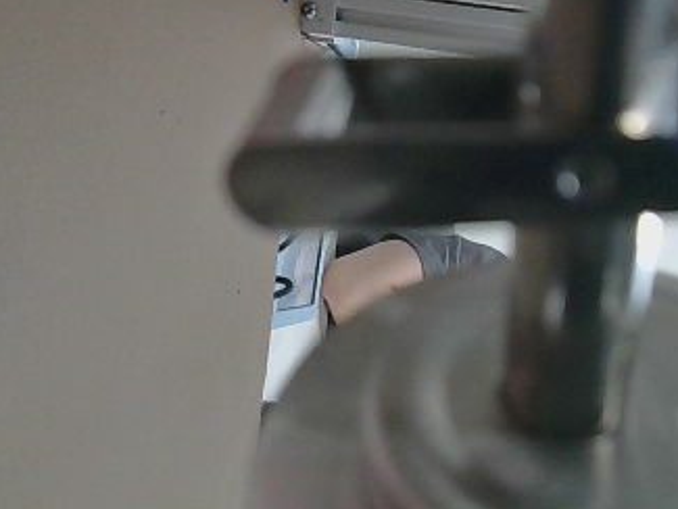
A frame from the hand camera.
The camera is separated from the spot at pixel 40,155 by 34 cm.
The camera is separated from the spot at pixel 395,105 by 13 cm.
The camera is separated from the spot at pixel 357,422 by 13 cm.
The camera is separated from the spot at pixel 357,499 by 12 cm.
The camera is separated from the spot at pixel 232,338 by 59 cm.
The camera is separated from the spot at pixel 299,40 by 61 cm.
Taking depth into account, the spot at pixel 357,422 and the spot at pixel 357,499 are 1 cm apart.
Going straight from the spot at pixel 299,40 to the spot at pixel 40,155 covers 30 cm.
